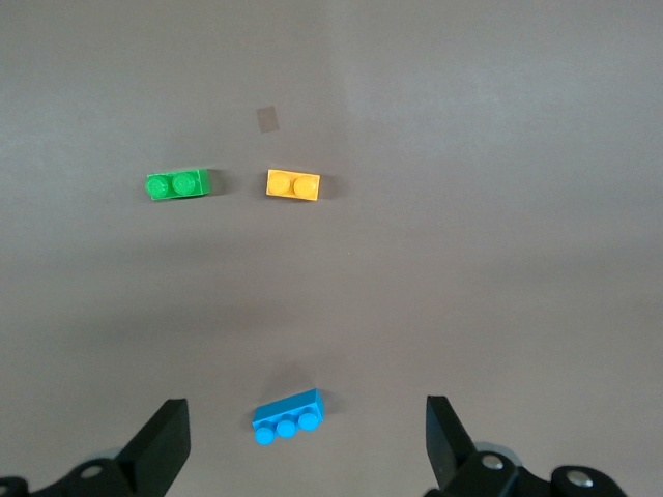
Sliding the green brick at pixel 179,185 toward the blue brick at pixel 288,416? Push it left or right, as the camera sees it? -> Right.
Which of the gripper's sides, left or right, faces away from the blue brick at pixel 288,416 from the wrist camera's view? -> Right.
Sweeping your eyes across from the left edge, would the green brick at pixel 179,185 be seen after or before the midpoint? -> Before.
